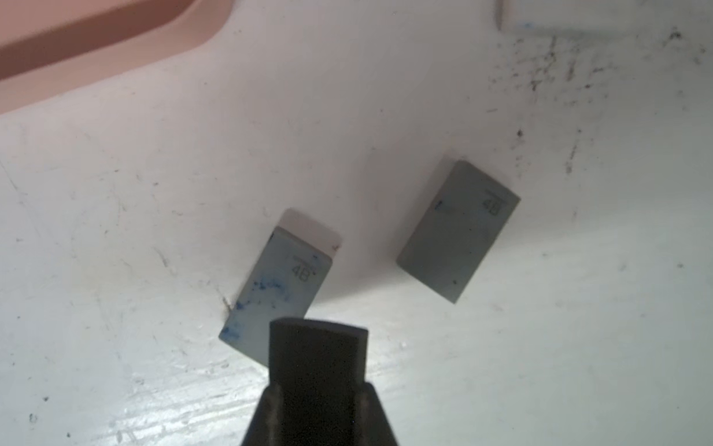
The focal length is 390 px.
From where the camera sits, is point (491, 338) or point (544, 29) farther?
point (491, 338)

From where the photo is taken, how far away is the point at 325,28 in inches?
5.59

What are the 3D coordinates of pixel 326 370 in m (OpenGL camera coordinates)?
(-0.008, -0.032, -0.096)

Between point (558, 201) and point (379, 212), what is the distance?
70 mm

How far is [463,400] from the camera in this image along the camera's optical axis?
0.168 meters

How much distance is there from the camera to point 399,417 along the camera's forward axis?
16.7 cm

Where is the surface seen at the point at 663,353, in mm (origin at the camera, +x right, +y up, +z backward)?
(120, -47, -173)

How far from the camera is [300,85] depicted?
0.473 feet

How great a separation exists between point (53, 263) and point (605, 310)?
219mm

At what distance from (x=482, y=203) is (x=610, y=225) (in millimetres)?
56

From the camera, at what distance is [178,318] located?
0.501ft

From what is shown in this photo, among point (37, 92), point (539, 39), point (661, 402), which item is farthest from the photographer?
point (661, 402)

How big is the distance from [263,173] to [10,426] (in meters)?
0.141

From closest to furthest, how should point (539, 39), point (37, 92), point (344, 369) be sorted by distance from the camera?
1. point (344, 369)
2. point (37, 92)
3. point (539, 39)

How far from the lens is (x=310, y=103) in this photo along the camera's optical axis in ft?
0.478

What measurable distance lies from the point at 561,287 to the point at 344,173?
0.312 ft

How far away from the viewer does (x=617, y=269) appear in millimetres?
167

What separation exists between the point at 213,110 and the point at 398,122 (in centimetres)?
7.1

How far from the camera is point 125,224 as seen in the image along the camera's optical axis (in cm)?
14.5

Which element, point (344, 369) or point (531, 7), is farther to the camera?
point (531, 7)

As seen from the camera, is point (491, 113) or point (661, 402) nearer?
point (491, 113)

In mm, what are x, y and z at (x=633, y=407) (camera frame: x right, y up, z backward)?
(109, -68, -175)

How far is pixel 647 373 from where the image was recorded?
17.4 cm
